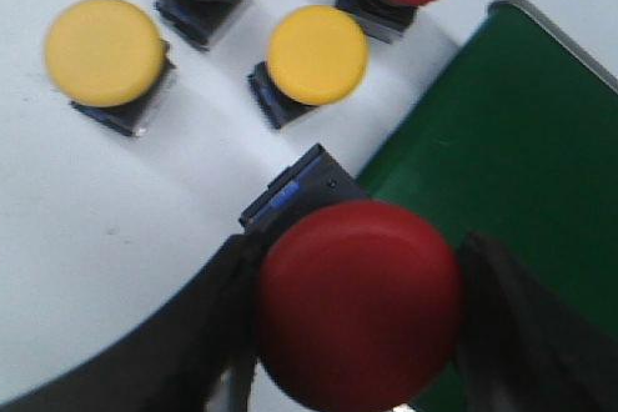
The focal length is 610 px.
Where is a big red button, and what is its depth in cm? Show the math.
Location: (360, 305)
Edges: (257, 308), (460, 308)
Size in pixels = 460 − 257 = 203 px
Actual size ≈ 3.7 cm
Depth = focal length × actual size / size in pixels = 610 × 3.7 / 203 = 11.1 cm
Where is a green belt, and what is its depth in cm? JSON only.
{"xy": [584, 241], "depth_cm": 24.7}
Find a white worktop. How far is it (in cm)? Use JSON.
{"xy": [61, 216], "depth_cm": 26.8}
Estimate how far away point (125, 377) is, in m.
0.07
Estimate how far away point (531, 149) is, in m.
0.25
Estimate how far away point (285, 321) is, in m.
0.11
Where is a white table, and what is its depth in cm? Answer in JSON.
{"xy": [74, 241], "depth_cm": 26.8}
